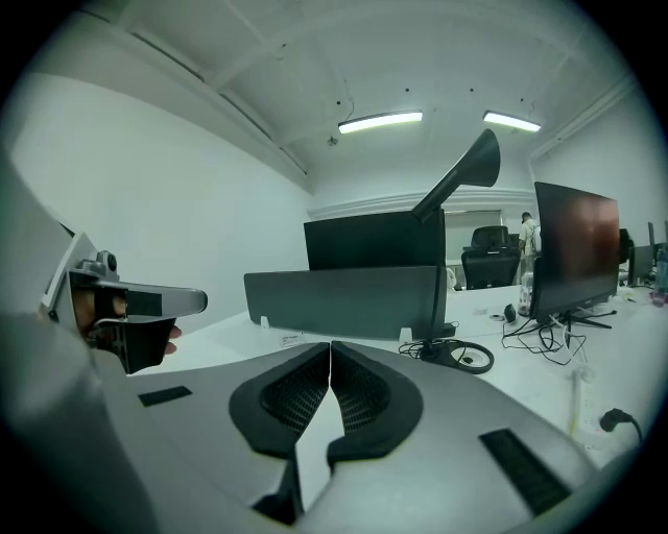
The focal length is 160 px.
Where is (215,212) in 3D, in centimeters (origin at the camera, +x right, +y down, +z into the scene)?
(-118.7, -51.9, 134.1)

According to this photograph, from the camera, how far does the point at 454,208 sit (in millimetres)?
2565

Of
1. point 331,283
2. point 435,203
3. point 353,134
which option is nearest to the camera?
point 435,203

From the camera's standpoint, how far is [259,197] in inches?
77.11

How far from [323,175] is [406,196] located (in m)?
1.986

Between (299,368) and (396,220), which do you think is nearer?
(299,368)

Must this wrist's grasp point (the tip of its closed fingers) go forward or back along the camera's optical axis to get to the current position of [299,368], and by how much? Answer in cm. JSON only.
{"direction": "back", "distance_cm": 3.4}

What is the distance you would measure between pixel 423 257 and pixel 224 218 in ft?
5.883

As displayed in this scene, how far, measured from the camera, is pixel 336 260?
27.10 inches

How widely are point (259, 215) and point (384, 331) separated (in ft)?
6.719

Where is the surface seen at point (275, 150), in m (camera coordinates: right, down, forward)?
(-1.071, -2.100, 2.469)

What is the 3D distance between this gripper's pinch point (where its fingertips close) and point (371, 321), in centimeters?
43.8

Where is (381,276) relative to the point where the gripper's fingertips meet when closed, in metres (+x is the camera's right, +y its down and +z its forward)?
(0.158, -0.011, 0.367)

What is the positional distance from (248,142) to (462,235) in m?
4.110

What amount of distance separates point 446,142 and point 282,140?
10.800 ft

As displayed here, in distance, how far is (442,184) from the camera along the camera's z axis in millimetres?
320

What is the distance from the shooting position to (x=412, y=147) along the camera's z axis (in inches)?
105.08

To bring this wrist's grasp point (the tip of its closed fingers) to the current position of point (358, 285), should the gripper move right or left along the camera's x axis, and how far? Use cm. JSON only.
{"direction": "right", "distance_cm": 9.0}

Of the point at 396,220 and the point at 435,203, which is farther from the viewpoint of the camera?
the point at 396,220

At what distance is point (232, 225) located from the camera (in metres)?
1.538

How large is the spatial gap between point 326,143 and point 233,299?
328.2cm

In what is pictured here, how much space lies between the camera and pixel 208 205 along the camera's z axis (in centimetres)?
125.9

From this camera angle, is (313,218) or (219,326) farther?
(313,218)

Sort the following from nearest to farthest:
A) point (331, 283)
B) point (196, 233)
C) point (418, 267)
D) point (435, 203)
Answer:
1. point (435, 203)
2. point (418, 267)
3. point (331, 283)
4. point (196, 233)

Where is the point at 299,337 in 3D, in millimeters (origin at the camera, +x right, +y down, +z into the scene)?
(-129, 284, 564)

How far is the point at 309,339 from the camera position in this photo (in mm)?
547

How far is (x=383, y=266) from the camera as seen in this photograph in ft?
2.086
